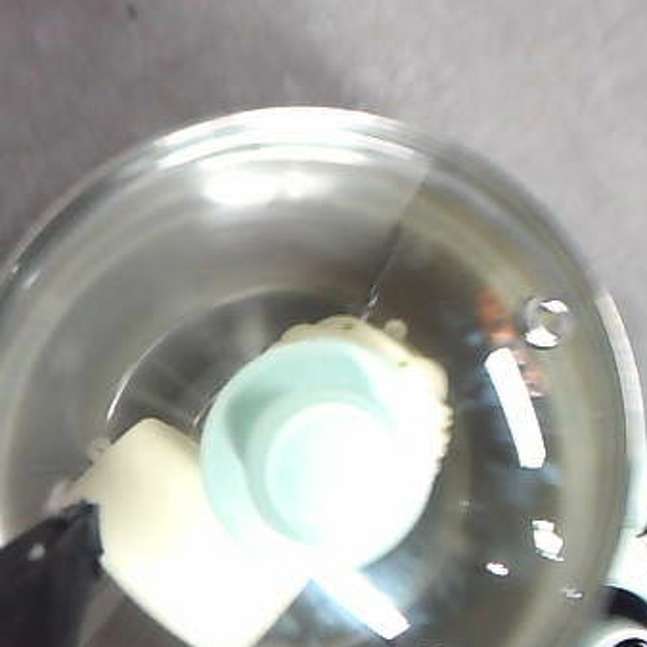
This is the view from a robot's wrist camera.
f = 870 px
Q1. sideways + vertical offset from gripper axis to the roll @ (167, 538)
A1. Left: 5.2 cm; down: 5.2 cm

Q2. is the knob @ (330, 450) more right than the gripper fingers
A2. No

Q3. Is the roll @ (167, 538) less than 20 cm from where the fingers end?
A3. Yes

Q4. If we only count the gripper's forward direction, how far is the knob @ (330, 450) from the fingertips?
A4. 3.8 cm

